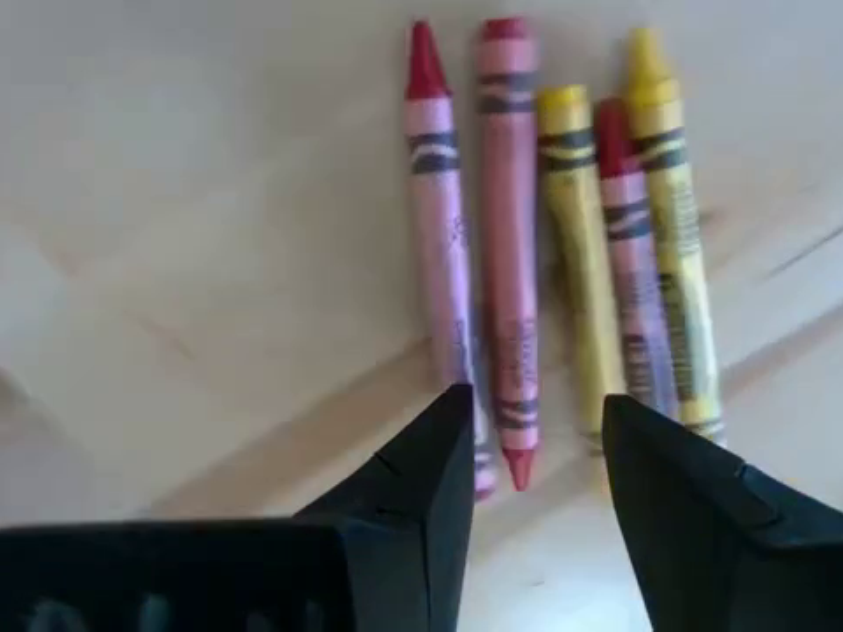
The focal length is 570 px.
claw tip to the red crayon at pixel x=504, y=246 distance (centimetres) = 3.3
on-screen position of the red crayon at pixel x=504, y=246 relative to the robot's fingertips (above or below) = above
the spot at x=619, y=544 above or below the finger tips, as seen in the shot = below
